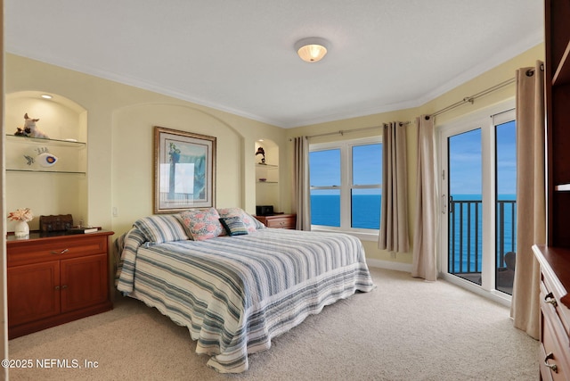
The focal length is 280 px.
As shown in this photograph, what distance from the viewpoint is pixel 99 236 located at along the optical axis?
2.84 meters

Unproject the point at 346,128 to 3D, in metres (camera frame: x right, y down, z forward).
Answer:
(1.09, -1.10, 4.93)

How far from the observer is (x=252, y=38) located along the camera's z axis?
98.5 inches

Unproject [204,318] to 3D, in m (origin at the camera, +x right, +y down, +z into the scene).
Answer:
(-0.59, 0.93, 2.04)

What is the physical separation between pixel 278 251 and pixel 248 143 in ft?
8.79

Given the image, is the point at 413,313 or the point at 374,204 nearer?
the point at 413,313

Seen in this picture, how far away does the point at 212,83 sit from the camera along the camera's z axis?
3537 mm

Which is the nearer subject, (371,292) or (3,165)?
(3,165)

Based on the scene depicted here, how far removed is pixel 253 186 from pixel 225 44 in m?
2.66

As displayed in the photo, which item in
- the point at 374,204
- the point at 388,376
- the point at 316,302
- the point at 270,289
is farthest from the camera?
the point at 374,204

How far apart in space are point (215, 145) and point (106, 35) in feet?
6.87

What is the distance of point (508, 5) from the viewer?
2.06 m

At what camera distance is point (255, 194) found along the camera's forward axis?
199 inches

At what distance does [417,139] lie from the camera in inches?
158

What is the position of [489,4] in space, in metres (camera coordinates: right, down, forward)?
(1.50, -1.36, 2.05)

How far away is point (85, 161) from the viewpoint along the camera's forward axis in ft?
10.0

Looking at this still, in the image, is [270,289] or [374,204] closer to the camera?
[270,289]

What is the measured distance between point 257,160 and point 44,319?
3.80 metres

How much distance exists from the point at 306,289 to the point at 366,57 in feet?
7.81

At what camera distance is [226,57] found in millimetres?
2857

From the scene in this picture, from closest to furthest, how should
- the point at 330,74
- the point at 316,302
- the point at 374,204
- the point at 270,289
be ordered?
the point at 270,289
the point at 316,302
the point at 330,74
the point at 374,204

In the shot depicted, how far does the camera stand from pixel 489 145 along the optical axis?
3.15m

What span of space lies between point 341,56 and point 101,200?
3.02 m
